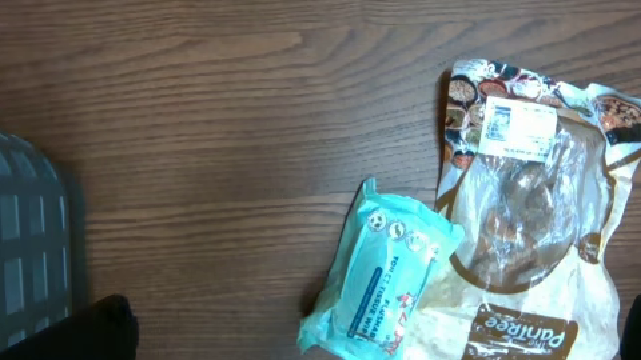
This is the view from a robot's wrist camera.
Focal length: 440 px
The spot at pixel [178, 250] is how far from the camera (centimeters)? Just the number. 32.3
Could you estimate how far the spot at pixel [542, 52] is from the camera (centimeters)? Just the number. 31.6
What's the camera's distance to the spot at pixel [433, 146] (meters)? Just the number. 0.317
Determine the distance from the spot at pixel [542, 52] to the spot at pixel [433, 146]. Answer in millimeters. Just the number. 112
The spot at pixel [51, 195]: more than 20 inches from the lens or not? no
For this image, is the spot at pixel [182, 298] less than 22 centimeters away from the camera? no
